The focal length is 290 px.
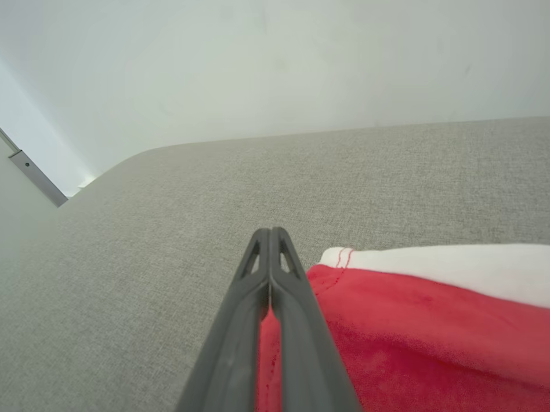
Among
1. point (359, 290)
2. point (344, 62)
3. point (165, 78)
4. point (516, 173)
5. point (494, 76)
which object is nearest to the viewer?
point (359, 290)

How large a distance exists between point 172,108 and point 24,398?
582mm

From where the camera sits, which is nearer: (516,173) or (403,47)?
(516,173)

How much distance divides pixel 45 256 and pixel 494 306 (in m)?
0.41

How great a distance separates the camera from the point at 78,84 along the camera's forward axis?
28.58 inches

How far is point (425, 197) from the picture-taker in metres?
0.18

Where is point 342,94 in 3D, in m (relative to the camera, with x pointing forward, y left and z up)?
(0.470, -0.107, 0.178)

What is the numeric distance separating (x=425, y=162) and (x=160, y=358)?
8.53 inches

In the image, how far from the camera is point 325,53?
44.5 centimetres

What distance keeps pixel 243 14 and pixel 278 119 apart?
169 millimetres

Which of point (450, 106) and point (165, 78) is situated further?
point (165, 78)

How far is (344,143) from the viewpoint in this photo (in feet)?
0.90

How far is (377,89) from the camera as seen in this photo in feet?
1.45

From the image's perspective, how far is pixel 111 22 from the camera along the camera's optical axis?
574mm

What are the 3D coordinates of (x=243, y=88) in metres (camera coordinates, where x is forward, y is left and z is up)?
(0.542, 0.057, 0.214)

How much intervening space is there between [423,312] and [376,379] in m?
0.04

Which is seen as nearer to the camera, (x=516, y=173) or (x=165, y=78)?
(x=516, y=173)

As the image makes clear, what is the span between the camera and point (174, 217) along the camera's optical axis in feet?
0.87

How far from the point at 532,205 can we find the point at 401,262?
0.247 ft

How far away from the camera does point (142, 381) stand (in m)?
0.15

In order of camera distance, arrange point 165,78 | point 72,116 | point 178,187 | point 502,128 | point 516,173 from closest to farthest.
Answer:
point 516,173 < point 502,128 < point 178,187 < point 165,78 < point 72,116

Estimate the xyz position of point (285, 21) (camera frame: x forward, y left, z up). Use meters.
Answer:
(0.443, -0.016, 0.273)

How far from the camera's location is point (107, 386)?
154mm
